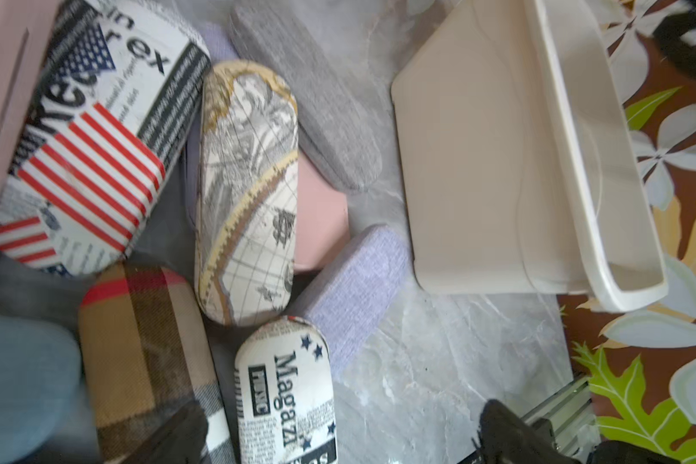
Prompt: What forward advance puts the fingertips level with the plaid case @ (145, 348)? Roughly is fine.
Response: Around 56 millimeters forward.

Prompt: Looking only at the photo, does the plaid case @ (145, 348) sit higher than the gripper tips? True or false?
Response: True.

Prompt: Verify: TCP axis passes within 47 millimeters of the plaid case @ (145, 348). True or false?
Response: false

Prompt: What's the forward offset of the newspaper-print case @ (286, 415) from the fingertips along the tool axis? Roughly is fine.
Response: Estimated 48 millimeters.

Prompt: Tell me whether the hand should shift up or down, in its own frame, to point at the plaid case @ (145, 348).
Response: Shift down.

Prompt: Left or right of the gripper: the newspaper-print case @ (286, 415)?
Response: Left.

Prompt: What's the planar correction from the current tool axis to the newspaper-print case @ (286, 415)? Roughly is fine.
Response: Shift 32 millimeters left and 66 millimeters down.

